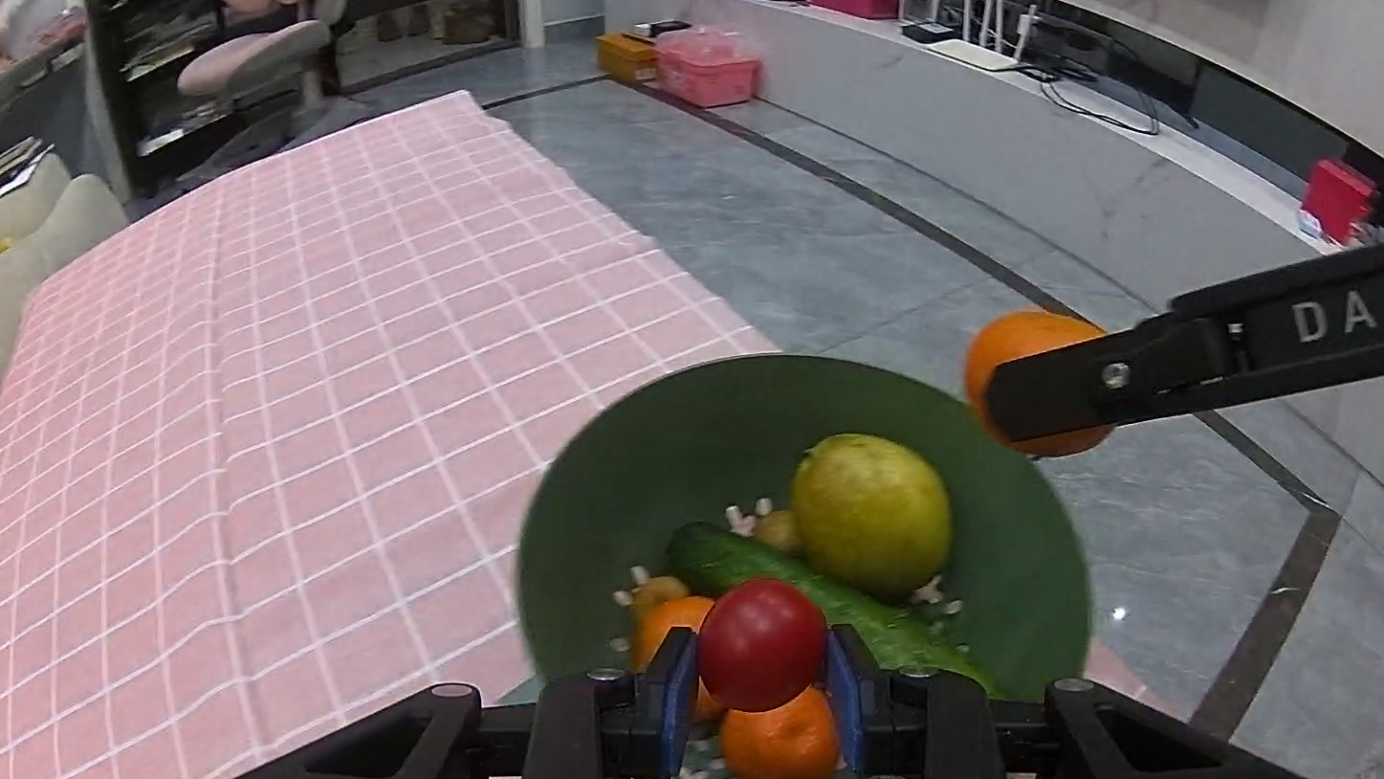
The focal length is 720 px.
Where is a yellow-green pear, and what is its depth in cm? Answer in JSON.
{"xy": [869, 512], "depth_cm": 26.2}
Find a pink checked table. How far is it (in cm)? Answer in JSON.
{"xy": [285, 370], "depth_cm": 39.6}
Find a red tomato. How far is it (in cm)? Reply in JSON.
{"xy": [762, 642], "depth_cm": 13.8}
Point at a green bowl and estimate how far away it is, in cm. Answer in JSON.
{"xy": [668, 445], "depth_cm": 29.4}
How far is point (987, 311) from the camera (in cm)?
120.4
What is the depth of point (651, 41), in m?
1.957
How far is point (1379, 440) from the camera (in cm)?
95.4
